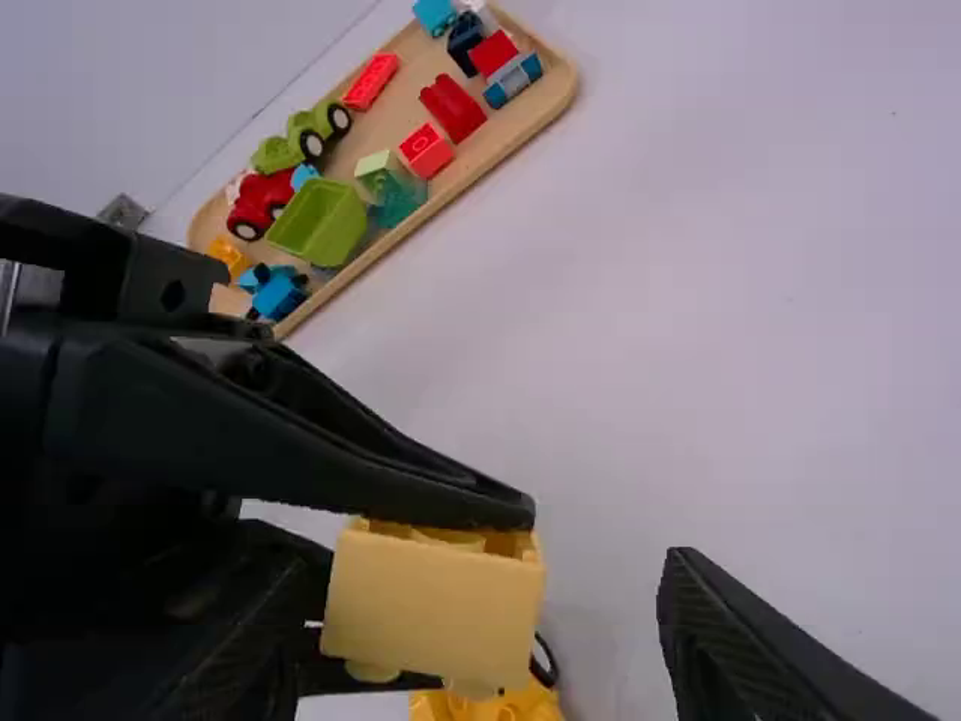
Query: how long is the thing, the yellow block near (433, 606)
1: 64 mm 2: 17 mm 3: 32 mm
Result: 3
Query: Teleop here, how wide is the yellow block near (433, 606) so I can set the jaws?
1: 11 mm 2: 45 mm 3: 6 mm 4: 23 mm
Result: 4
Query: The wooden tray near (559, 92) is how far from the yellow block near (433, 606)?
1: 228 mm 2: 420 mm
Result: 2
